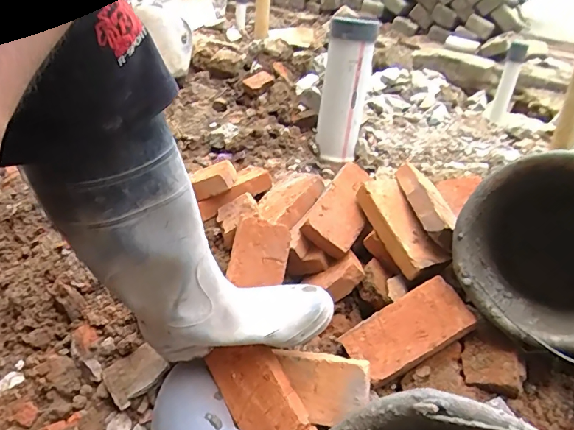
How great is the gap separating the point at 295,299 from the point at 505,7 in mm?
1705

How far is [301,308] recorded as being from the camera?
0.610 metres

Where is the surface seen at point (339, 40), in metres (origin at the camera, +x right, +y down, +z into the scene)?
(0.132, -0.440, 1.120)

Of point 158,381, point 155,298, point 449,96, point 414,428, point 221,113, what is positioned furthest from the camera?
point 449,96

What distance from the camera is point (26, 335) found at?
0.786 m

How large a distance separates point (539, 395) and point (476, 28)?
62.62 inches

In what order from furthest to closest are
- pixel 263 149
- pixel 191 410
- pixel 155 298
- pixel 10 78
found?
pixel 263 149 → pixel 191 410 → pixel 155 298 → pixel 10 78

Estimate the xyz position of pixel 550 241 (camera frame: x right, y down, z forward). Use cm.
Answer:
(45.1, 4.5, 76.0)

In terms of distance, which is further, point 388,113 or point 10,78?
point 388,113

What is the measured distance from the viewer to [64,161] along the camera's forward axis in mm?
440

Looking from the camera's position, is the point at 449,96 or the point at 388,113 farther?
the point at 449,96

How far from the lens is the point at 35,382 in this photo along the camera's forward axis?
2.427 feet

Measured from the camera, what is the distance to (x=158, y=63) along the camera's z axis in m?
0.412

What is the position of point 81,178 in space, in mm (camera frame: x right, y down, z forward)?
(-206, -36, 444)

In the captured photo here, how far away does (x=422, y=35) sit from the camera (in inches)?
75.92

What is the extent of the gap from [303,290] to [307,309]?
41 millimetres

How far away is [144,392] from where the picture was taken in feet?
2.277

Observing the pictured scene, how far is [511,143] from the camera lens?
50.71 inches

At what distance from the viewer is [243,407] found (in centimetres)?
63.1

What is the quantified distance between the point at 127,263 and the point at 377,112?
3.498 feet

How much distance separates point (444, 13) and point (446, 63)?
23.3cm

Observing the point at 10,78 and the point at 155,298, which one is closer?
the point at 10,78

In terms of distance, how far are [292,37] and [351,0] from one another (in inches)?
13.33
